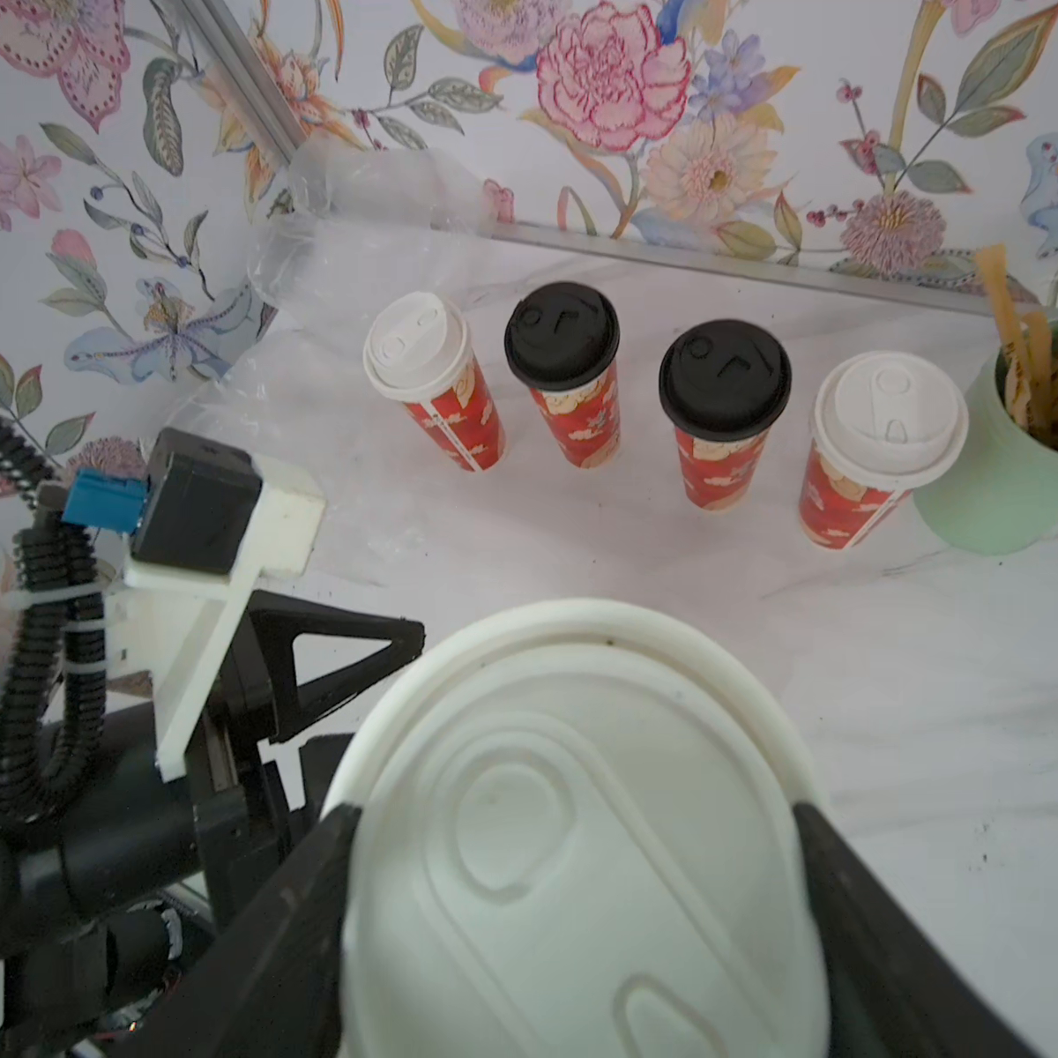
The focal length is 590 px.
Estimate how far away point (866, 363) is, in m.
0.38
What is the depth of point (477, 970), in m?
0.08
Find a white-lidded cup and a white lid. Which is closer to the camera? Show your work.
White-lidded cup: at (420, 358), depth ~ 45.1 cm
White lid: at (890, 420), depth ~ 36.1 cm
Comparison: 36.1 < 45.1
Closer to the camera: white lid
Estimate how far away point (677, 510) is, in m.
0.56
